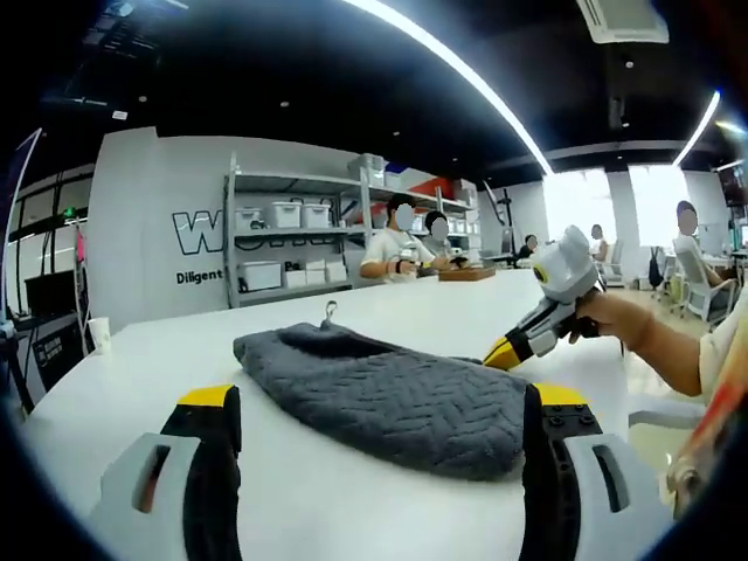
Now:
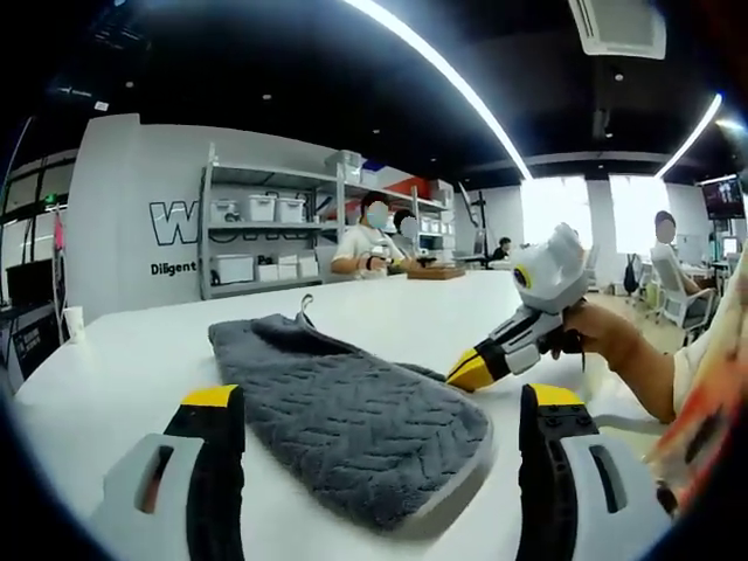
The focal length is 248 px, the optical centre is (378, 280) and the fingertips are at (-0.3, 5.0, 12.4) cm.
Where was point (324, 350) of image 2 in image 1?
[368, 351]
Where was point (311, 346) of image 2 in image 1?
[354, 349]
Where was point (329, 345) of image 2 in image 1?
[373, 346]
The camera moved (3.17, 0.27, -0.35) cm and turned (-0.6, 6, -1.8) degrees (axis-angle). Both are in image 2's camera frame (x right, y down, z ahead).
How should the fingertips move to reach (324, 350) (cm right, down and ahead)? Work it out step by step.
Same point in image 1: (368, 351)
Lens distortion: too large to triangulate
Estimated depth: about 29.5 cm
Right of the camera: about -6.8 cm
Down from the camera: about 8.7 cm
From the fingertips = (right, down, depth) - fingertips = (-6.8, 8.7, 29.5) - (-0.3, 5.0, 12.4) = (-6.5, 3.7, 17.1) cm
Would the fingertips close on that exact spot? no
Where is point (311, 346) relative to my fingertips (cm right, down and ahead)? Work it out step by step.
Same point in image 1: (354, 349)
Lens distortion: too large to triangulate
Estimated depth: about 29.7 cm
Right of the camera: about -8.5 cm
Down from the camera: about 8.4 cm
From the fingertips = (right, down, depth) - fingertips = (-8.5, 8.4, 29.7) - (-0.3, 5.0, 12.4) = (-8.2, 3.4, 17.3) cm
Would the fingertips close on that exact spot? no
